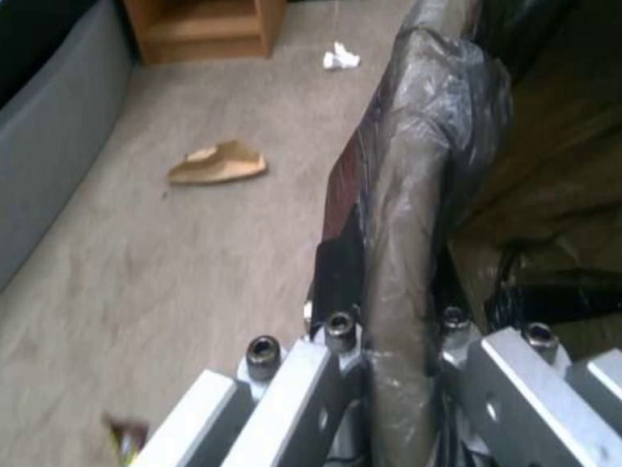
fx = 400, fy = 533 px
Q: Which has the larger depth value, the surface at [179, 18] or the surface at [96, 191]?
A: the surface at [179, 18]
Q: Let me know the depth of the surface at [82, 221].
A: 843 mm
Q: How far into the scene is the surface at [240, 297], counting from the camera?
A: 686 mm
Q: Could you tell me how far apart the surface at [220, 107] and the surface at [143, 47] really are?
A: 333 mm
